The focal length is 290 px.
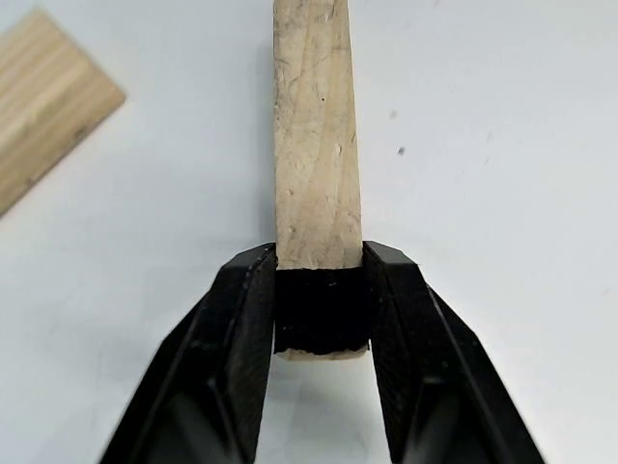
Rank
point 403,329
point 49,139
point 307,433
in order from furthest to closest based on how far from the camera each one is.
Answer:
point 49,139, point 307,433, point 403,329

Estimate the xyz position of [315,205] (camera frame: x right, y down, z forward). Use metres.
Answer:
(0.000, -0.012, 0.091)

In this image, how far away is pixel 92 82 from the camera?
0.401 ft

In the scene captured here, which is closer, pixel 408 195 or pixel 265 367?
pixel 265 367

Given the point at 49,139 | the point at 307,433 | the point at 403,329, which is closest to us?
the point at 403,329

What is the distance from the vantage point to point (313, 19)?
101mm

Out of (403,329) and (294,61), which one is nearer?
(403,329)

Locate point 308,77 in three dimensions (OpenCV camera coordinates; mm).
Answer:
(-2, -55, 99)

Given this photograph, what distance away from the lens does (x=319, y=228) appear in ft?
0.29

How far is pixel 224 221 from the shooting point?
11.1 cm

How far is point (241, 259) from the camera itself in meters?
0.08

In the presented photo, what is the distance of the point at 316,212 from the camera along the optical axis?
0.297 ft

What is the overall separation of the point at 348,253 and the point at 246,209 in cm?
4.6

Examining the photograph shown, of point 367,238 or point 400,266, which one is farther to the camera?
point 367,238

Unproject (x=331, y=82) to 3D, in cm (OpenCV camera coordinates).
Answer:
(0.6, -5.3, 9.8)

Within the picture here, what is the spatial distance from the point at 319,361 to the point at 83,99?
0.14 metres

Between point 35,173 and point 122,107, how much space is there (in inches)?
1.73

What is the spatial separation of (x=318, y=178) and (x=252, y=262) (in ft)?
0.12

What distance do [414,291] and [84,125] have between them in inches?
5.76

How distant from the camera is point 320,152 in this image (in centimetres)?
9.5

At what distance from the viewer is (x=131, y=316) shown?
10.3 centimetres

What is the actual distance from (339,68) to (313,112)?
0.02 m

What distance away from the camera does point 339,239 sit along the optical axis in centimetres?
8.9
